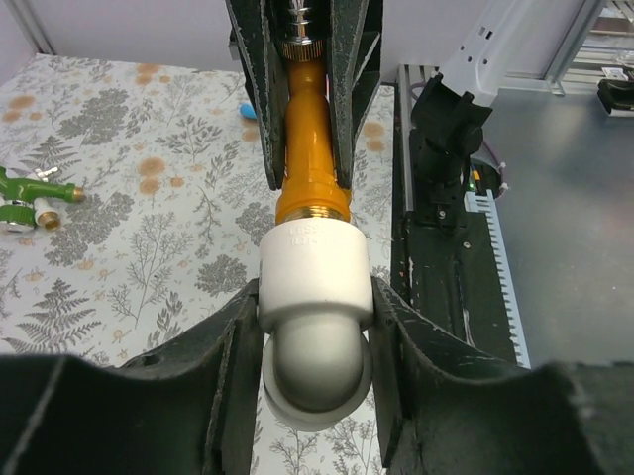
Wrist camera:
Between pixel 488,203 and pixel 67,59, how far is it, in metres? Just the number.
0.817
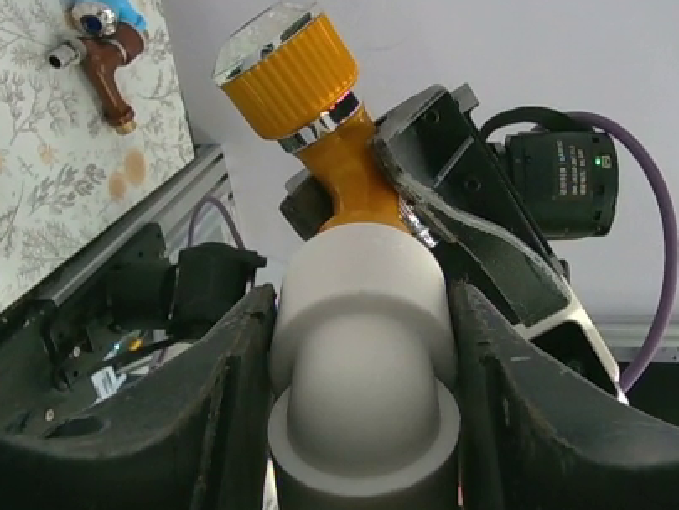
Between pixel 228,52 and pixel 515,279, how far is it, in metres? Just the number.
0.131
